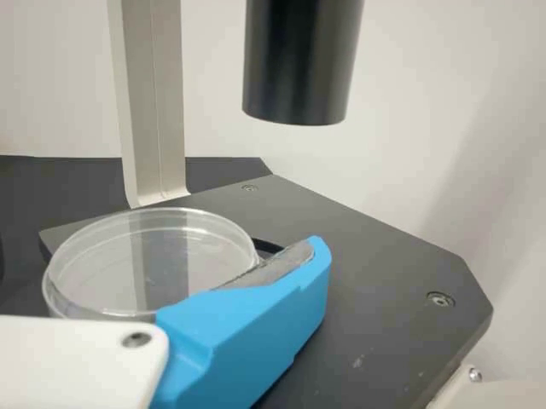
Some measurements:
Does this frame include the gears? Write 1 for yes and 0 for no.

0

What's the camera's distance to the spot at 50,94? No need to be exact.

Around 27in.

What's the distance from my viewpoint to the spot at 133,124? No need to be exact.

Around 9in.

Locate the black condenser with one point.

299,60

